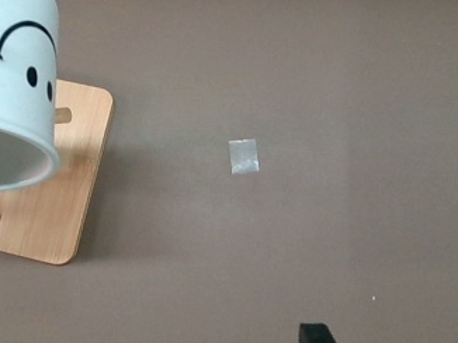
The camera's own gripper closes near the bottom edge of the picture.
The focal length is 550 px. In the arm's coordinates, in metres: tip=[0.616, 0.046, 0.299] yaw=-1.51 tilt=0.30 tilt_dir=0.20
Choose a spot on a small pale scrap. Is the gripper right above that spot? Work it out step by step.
Small pale scrap: at (245, 155)
Spot straight below the gripper: (182, 280)
Error right in the picture ~ 0.059 m
Error up in the picture ~ 0.107 m
Picture right, in the arm's axes = (cos(yaw), sin(yaw)) = (cos(-1.51), sin(-1.51)) = (0.061, -0.998)
Picture up, in the arm's axes = (-sin(yaw), cos(yaw)) = (0.998, 0.061)
Move = error right * picture right + error up * picture up = 0.059 * (0.061, -0.998) + 0.107 * (0.998, 0.061) = (0.110, -0.052) m
Goal = tip + move = (0.616, 0.046) + (0.110, -0.052) = (0.726, -0.006) m
Distance to move = sqrt(0.110**2 + (-0.052)**2) = 0.122 m
Lined up (within 0.02 m)? 0.122 >= 0.02, so no
